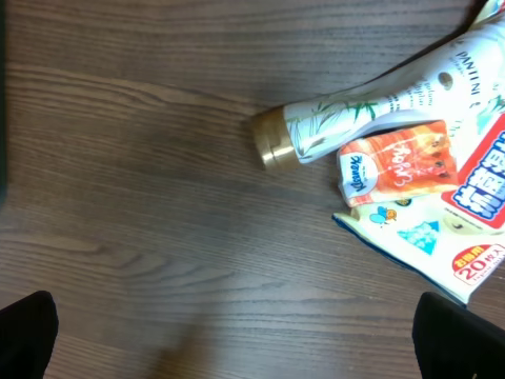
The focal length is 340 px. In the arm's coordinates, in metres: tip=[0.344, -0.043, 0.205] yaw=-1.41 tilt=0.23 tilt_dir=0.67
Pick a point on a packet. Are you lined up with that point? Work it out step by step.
Packet: pixel (398, 163)
Where the gripper would land: (255, 167)
Gap right in the picture ≈ 0.105 m
Gap up in the picture ≈ 0.014 m
Picture right, in the arm's axes = (cos(yaw), sin(yaw)) = (cos(-1.41), sin(-1.41)) = (0.160, -0.987)
Picture up, in the arm's axes = (-sin(yaw), cos(yaw)) = (0.987, 0.160)
Move = gap right × picture right + gap up × picture up = 0.105 × (0.160, -0.987) + 0.014 × (0.987, 0.160) = (0.031, -0.101) m
Target = tip + move = (0.344, -0.043) + (0.031, -0.101) = (0.375, -0.144) m
Distance to move = √(0.031² + (-0.101)²) = 0.106 m
Lined up (within 0.02 m)? 0.106 ≥ 0.02, so no
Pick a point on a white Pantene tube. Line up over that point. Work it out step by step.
White Pantene tube: pixel (493, 73)
Where the gripper would land: (255, 167)
Gap right in the picture ≈ 0.150 m
Gap up in the picture ≈ 0.076 m
Picture right, in the arm's axes = (cos(yaw), sin(yaw)) = (cos(-1.41), sin(-1.41)) = (0.160, -0.987)
Picture up, in the arm's axes = (-sin(yaw), cos(yaw)) = (0.987, 0.160)
Move = gap right × picture right + gap up × picture up = 0.150 × (0.160, -0.987) + 0.076 × (0.987, 0.160) = (0.099, -0.136) m
Target = tip + move = (0.344, -0.043) + (0.099, -0.136) = (0.443, -0.179) m
Distance to move = √(0.099² + (-0.136)²) = 0.168 m
Lined up before the move (within 0.02 m)? 0.168 ≥ 0.02, so no
